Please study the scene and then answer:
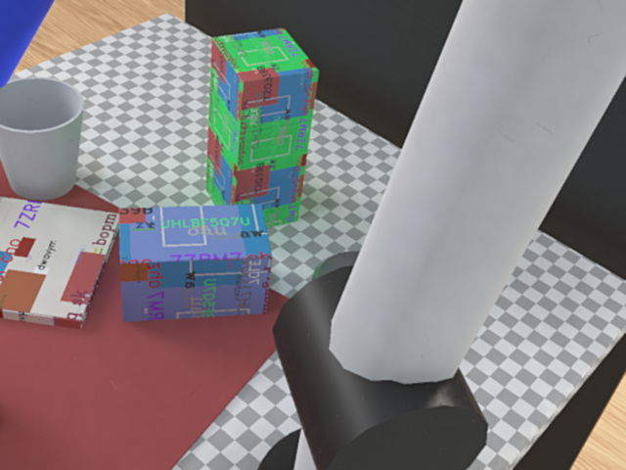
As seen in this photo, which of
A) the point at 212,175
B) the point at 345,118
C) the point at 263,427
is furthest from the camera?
the point at 345,118

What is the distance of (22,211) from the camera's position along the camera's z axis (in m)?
0.817

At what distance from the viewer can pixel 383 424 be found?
1.489 ft

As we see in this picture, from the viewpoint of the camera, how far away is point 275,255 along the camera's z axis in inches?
32.81

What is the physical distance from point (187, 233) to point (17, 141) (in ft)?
0.624

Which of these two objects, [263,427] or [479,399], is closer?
[263,427]

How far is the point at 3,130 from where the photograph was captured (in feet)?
2.555

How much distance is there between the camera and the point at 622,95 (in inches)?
32.24

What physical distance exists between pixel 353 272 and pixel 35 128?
0.511 meters

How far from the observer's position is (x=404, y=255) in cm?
42.3

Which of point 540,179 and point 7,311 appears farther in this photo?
point 7,311

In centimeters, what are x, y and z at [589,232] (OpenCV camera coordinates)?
(29.3, -0.3, 91.6)

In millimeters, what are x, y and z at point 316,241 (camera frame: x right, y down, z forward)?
(3, 6, 854)

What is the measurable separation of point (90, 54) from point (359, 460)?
0.738 metres

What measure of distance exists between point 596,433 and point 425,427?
4.508 feet

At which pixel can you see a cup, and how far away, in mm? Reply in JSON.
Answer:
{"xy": [44, 151], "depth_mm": 798}

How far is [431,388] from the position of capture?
0.466 meters

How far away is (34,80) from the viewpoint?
0.839 metres
